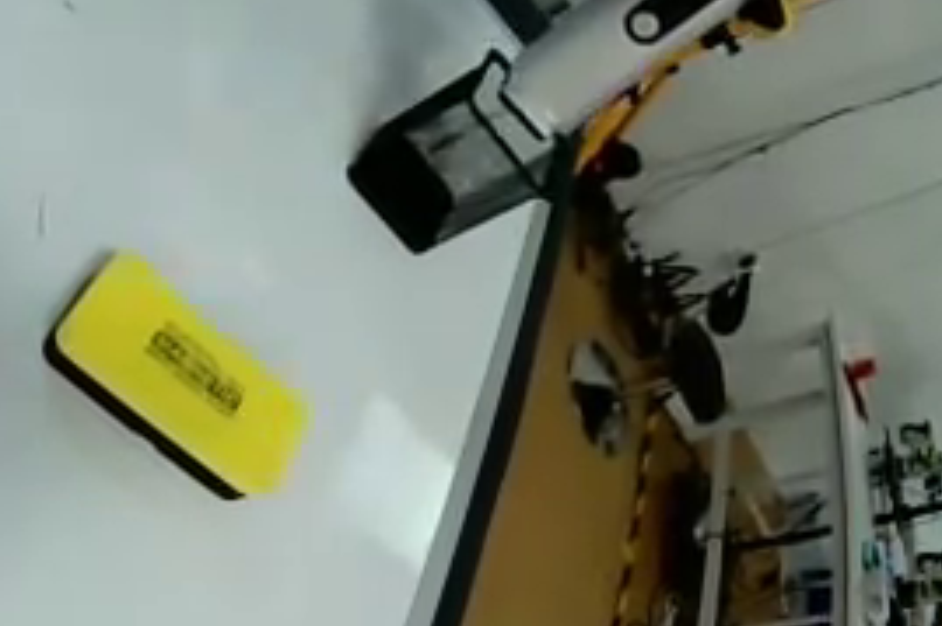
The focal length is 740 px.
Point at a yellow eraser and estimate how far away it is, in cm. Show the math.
Position in the image: (183, 386)
Endpoints: (81, 298), (284, 470)
Apparent size = sqrt((284 - 81)^2 + (470 - 298)^2) = 266 px
Actual size: about 11.1 cm
Depth = focal length * actual size / apparent size = 740 * 11.1 / 266 = 30.9 cm
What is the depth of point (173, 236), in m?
0.328
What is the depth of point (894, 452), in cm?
239.5
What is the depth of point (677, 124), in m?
2.341
